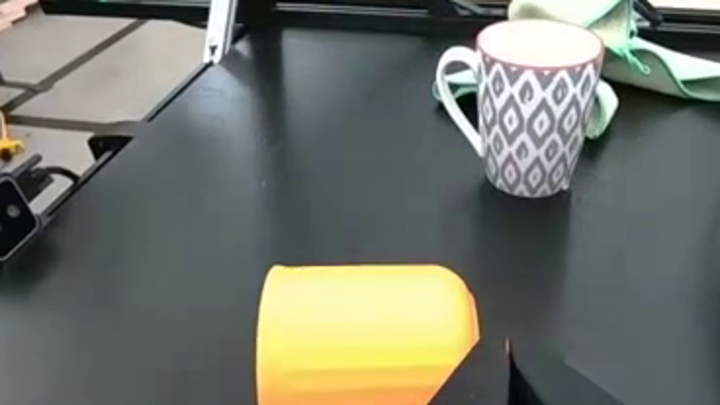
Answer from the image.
Need to know the nearer one: point x=98, y=94 or point x=715, y=210.
point x=715, y=210
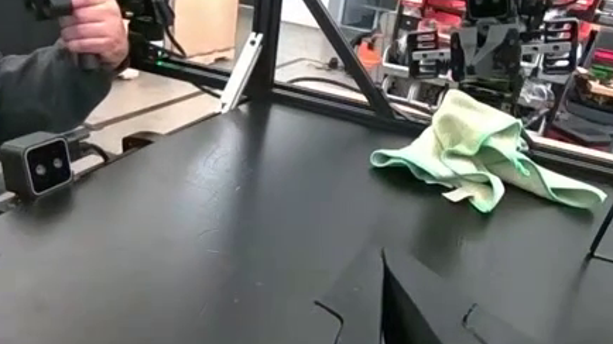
Need to know the nearer one: point x=421, y=206 or point x=222, y=288.
point x=222, y=288
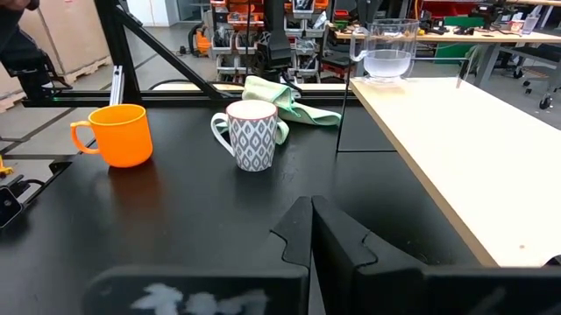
Need to know the nearer one: point x=383, y=156 or point x=83, y=52.
point x=383, y=156
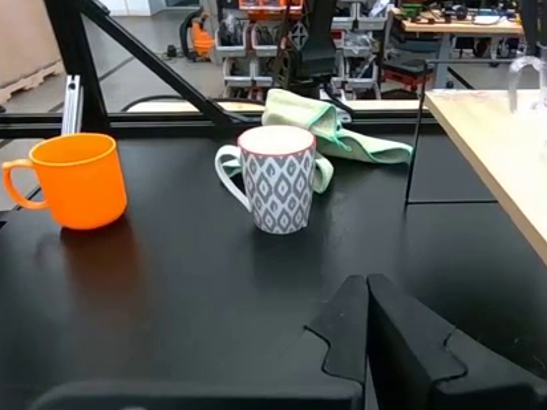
Need to know the nearer one: point x=445, y=78 or point x=539, y=353.
point x=539, y=353
